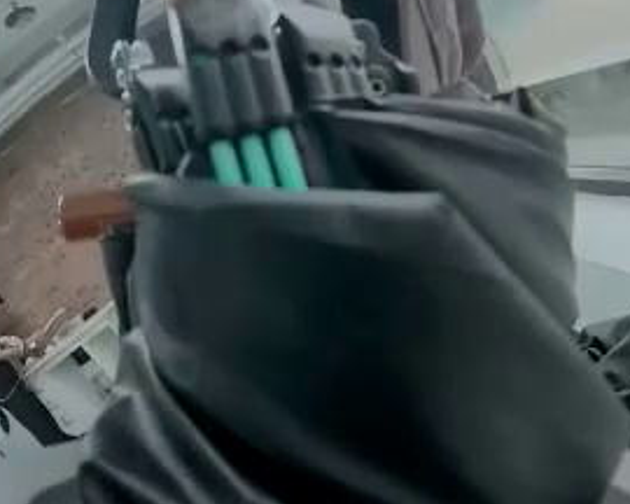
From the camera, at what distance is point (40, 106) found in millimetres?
2457

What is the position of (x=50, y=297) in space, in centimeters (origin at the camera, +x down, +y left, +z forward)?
(39.7, 235.8, 275.2)

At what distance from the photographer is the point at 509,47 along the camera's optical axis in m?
0.939

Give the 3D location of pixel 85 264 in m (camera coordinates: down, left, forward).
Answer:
(0.107, 1.991, 2.790)

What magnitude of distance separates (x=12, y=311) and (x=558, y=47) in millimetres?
4100

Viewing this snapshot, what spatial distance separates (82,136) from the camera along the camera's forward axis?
260.5cm

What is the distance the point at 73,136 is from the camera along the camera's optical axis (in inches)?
101.80

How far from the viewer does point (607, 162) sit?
903 millimetres

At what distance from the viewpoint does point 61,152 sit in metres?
2.587

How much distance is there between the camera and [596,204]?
867 mm

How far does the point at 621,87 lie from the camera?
2.330 ft

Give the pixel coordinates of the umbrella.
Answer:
(348, 362)

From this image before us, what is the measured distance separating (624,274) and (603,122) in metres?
0.523
